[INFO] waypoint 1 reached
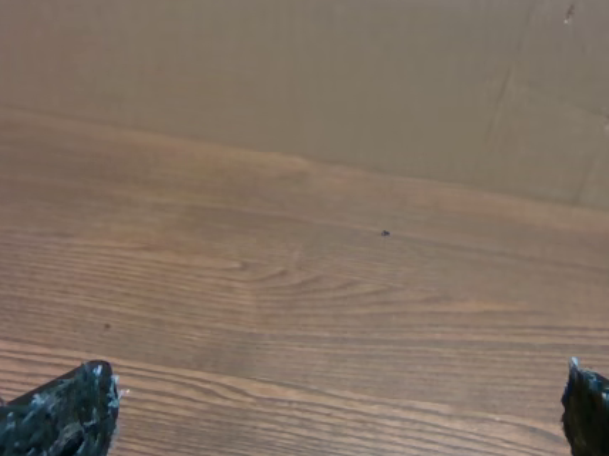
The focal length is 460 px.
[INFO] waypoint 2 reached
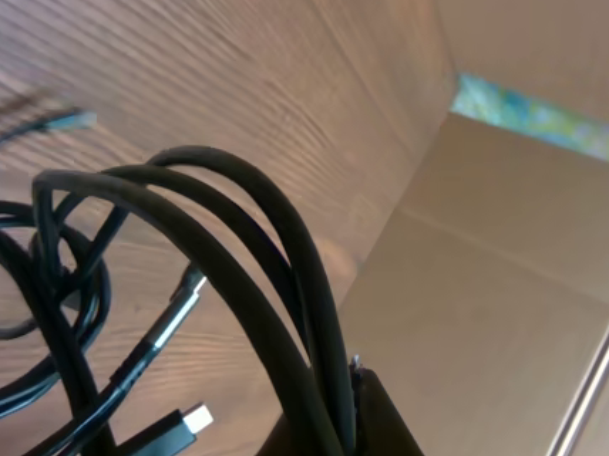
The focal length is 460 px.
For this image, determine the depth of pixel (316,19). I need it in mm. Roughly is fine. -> 479
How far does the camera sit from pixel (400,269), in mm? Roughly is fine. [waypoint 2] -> 845
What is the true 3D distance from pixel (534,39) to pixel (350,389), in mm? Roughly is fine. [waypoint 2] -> 672
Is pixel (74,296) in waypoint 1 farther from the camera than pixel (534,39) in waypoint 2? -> No.
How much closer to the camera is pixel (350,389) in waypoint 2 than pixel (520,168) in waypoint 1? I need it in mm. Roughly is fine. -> 517
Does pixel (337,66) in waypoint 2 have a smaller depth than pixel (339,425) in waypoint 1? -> No.
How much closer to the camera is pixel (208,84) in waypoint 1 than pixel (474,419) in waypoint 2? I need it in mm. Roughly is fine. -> 131
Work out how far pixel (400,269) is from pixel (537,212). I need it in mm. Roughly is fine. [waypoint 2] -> 259
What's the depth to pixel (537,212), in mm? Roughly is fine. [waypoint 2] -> 759
